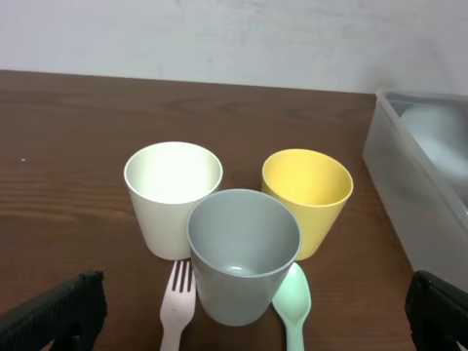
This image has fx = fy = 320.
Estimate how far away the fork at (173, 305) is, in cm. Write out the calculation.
True span ≈ 2.5 cm
Edge pixels: (163, 303), (194, 309)
Span in the image = √((194 − 163)² + (309 − 303)²) = 32 px
Distance from the camera = focal length × true span ÷ span in the image = 320 × 2.5 ÷ 32 = 25.0 cm
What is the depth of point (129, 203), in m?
0.331
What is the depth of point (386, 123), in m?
0.357
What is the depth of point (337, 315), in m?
0.259
